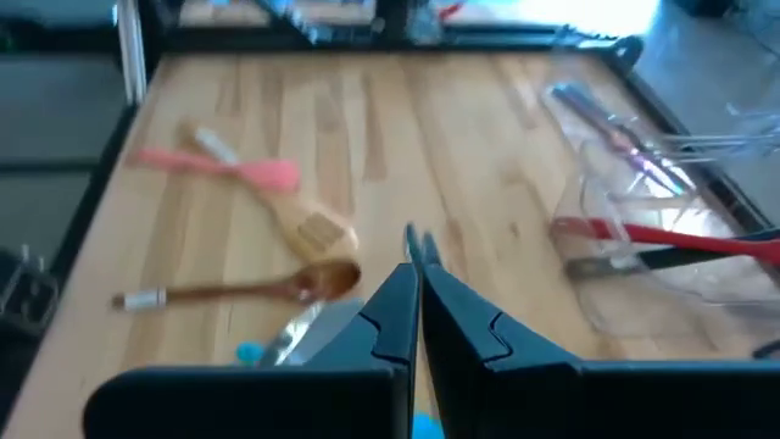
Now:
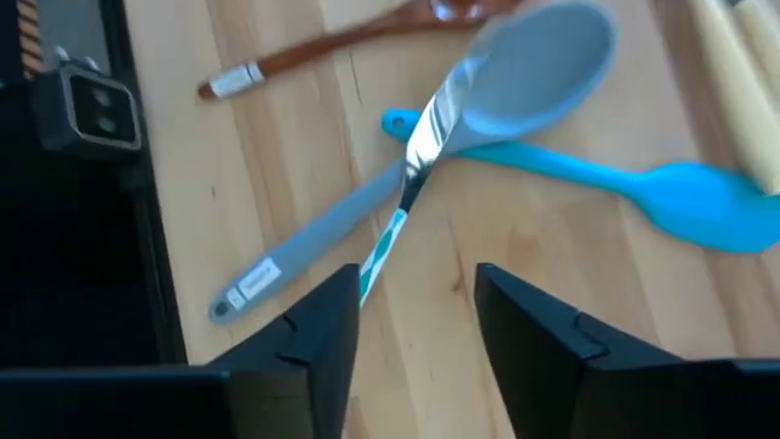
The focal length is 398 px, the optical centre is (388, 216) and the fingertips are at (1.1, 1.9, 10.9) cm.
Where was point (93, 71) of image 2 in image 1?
[39, 271]
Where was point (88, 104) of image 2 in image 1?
[23, 292]
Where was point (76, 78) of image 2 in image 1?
[25, 275]
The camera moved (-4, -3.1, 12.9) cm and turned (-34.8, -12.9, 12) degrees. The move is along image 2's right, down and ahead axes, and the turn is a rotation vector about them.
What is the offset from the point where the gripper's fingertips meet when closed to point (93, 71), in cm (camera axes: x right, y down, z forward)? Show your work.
In image 1: (39, 271)
Lens distortion: small
With the camera's turn undone = (39, 271) rotated by (34.8, 12.9, -12) degrees = (153, 86)
Parallax in x = 153 - 93 = 60 px
Pixels from centre = 153 - 388 = -235 px
Depth = (focal length * move right - pixels from centre * move ahead) / parallax = (398 * (-4) - (-235) * 12.9) / 60 = (-1592 - (-3031.5)) / 60 = 1439.5 / 60 = 24.0 cm
Right of the camera: about -18.1 cm
Down from the camera: about -8.9 cm
Offset = (right, down, depth) - fingertips = (-18.1, -8.9, 24.0) - (1.1, 1.9, 10.9) = (-19.2, -10.8, 13.1) cm
Would the fingertips close on that exact spot? no
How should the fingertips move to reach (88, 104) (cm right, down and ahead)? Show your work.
In image 1: (23, 292)
Lens distortion: small
With the camera's turn undone = (23, 292) rotated by (34.8, 12.9, -12) degrees = (153, 107)
Parallax in x = 153 - 88 = 65 px
Pixels from centre = 153 - 388 = -235 px
Depth = (focal length * move right - pixels from centre * move ahead) / parallax = (398 * (-4) - (-235) * 12.9) / 65 = (-1592 - (-3031.5)) / 65 = 1439.5 / 65 = 22.1 cm
Right of the camera: about -16.9 cm
Down from the camera: about -6.4 cm
Offset = (right, down, depth) - fingertips = (-16.9, -6.4, 22.1) - (1.1, 1.9, 10.9) = (-18.0, -8.3, 11.2) cm
Would the fingertips close on that exact spot? no
